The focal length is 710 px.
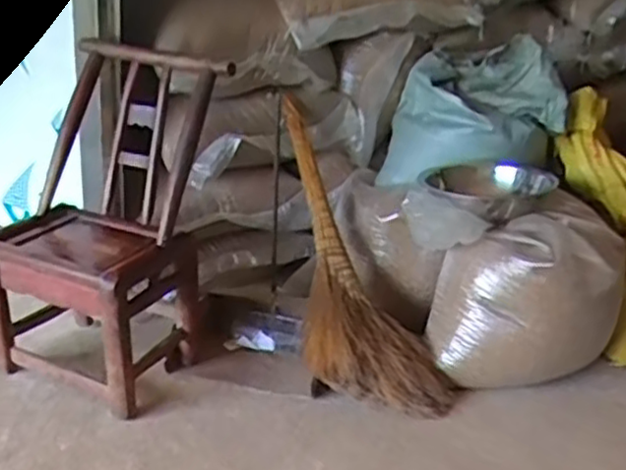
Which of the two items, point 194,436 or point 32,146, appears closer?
point 194,436

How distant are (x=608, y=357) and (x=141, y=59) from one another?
124.0 centimetres

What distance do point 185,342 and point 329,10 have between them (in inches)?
30.72

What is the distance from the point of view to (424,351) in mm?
1486

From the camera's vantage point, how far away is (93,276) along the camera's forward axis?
1.234 meters

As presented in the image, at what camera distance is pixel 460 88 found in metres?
1.629

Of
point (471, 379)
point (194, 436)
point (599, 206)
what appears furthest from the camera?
point (599, 206)

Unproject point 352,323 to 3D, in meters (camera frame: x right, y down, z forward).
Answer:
(0.080, 0.176, 1.426)

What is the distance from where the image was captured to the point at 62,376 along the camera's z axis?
139.3 cm

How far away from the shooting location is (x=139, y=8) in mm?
1874

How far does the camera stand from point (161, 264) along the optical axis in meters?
1.358

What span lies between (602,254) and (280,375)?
27.67 inches

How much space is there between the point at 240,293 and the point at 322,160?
1.365 feet

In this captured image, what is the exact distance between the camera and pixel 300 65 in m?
1.609

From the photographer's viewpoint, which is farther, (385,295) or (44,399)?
(385,295)

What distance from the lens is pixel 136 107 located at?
139.9 centimetres

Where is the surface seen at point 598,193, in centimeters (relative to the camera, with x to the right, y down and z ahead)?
(68.4, -10.0, 171.2)

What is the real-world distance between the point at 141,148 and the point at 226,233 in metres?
0.408

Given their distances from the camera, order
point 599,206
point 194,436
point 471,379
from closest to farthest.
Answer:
point 194,436, point 471,379, point 599,206

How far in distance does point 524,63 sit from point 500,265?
490mm

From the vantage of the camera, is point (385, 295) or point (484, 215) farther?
point (385, 295)

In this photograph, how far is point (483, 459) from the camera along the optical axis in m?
1.316

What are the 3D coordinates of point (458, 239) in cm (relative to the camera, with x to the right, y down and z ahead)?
(28.7, 0.9, 141.6)
